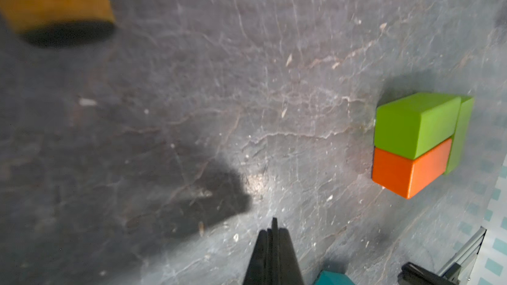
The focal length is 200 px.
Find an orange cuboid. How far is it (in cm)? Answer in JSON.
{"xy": [404, 175], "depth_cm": 14.4}
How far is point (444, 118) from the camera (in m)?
0.146
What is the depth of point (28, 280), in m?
0.068
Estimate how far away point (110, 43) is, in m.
0.065
